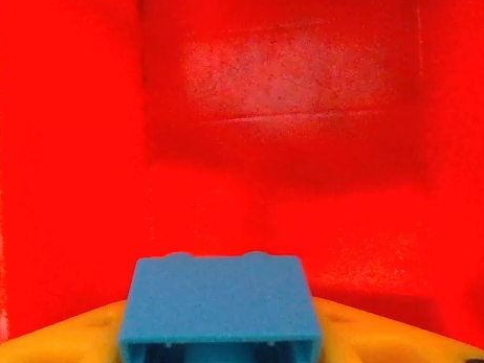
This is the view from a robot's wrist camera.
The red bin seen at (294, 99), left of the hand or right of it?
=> right
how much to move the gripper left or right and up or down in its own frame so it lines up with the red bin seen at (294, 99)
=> right 0.027 m / up 0.031 m
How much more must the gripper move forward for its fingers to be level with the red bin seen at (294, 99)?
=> 0.068 m
